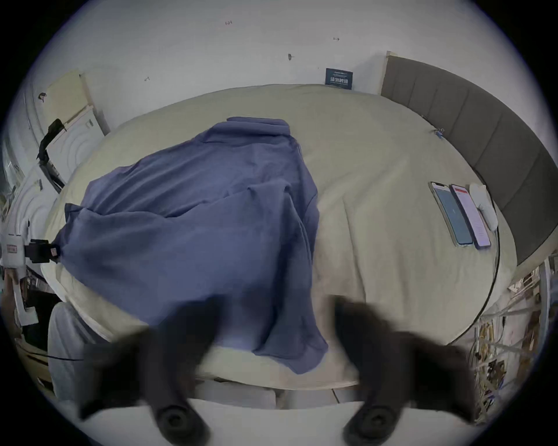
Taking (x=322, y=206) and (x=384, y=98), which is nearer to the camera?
(x=322, y=206)

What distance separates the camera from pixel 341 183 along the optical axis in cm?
23.2

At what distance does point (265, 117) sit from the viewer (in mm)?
372

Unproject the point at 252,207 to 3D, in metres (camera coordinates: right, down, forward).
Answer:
(-0.038, -0.023, 0.230)

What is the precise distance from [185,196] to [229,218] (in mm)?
101

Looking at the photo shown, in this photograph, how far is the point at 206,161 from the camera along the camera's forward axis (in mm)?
295

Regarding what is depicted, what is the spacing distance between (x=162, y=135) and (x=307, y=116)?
1.425 feet

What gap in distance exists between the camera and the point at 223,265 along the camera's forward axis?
7.67 inches

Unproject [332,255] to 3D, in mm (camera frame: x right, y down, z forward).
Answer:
(59, 36, 177)

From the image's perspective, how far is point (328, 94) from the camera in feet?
1.750

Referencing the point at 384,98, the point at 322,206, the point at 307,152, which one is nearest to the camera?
the point at 322,206

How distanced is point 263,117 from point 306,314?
43.6cm

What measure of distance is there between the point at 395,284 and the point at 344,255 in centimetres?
7.3

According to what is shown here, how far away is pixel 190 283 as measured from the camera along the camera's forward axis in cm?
18.6

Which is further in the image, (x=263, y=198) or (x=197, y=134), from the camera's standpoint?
(x=197, y=134)

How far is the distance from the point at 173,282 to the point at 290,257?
6.37 inches

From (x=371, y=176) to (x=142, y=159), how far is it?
0.539m

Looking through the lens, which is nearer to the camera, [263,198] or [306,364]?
[306,364]

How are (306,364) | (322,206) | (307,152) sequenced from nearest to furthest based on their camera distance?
(306,364) → (322,206) → (307,152)

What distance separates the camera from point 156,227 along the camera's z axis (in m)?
0.218

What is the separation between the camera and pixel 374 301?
14.5cm

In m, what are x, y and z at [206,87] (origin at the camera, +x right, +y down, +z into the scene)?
(-0.462, -0.867, 0.753)

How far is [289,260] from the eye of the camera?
0.624ft
